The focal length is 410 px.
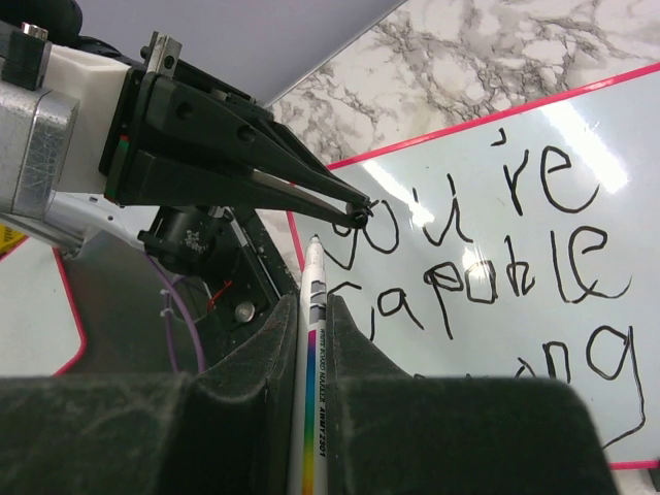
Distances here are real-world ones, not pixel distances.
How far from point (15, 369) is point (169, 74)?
691 mm

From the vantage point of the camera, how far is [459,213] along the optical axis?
336 millimetres

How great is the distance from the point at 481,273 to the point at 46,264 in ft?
2.481

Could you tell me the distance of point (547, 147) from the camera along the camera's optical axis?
1.026 ft

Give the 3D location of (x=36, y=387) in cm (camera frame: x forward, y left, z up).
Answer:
(3.6, 2.7, -1.2)

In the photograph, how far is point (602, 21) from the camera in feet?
1.716

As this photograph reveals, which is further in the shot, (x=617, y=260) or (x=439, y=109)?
(x=439, y=109)

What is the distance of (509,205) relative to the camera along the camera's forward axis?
0.324 metres

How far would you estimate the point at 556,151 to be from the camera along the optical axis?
311 mm

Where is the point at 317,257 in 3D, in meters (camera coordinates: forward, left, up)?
(0.170, 0.007, -0.003)

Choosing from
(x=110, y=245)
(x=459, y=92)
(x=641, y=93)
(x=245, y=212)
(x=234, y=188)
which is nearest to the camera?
(x=234, y=188)

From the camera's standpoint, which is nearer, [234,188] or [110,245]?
[234,188]

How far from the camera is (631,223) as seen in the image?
30.1cm

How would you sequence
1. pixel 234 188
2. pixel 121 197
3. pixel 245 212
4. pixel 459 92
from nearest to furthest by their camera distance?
pixel 121 197 → pixel 234 188 → pixel 459 92 → pixel 245 212

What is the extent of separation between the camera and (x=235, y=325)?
1.777ft

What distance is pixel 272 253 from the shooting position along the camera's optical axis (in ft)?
1.915

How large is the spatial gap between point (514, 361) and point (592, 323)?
0.067 m

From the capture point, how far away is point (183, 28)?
0.597m

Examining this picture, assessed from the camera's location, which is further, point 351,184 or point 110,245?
point 110,245

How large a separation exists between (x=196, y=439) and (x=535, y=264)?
1.098ft

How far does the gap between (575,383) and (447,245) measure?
5.89 inches

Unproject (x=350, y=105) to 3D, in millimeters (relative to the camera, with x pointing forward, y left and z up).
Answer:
(633, -27, 225)

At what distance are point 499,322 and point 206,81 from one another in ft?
0.921
